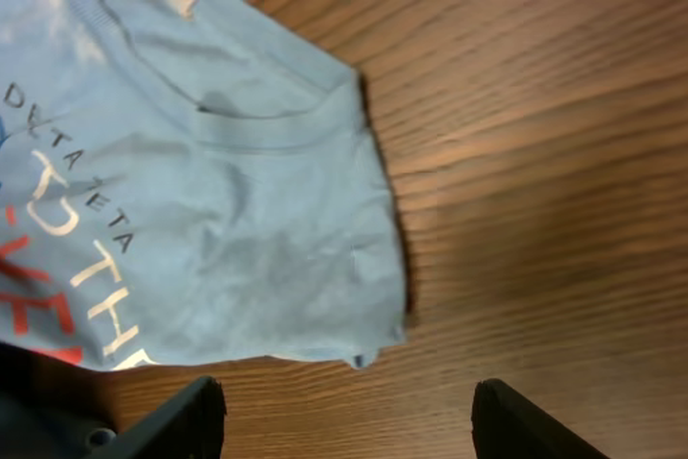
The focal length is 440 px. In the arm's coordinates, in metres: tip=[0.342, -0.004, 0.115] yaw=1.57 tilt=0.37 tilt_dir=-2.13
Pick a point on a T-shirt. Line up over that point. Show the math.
T-shirt: pixel (157, 213)
Going straight down, the gripper lands at: (431, 256)
Error right in the image ≈ -0.161 m
Error up in the image ≈ 0.012 m
Image right, in the arm's axes = (cos(yaw), sin(yaw)) = (cos(1.57), sin(1.57)) = (0.001, 1.000)
Image up, in the arm's axes = (-sin(yaw), cos(yaw)) = (-1.000, 0.001)
Move = error right · image right + error up · image up = -0.161 · (0.001, 1.000) + 0.012 · (-1.000, 0.001) = (-0.012, -0.161) m
New position = tip + move = (0.342, -0.004) + (-0.012, -0.161) = (0.330, -0.165) m
Length of the move = √((-0.012)² + (-0.161)²) = 0.161 m
Lined up already (within 0.02 m)? 0.161 ≥ 0.02, so no
